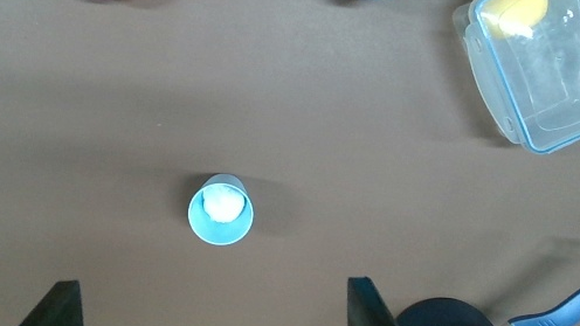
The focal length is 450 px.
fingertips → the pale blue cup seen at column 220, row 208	42.3 centimetres
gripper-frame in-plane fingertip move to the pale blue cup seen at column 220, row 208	1.8 centimetres to the left, 10.2 centimetres down
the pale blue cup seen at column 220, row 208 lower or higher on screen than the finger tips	higher
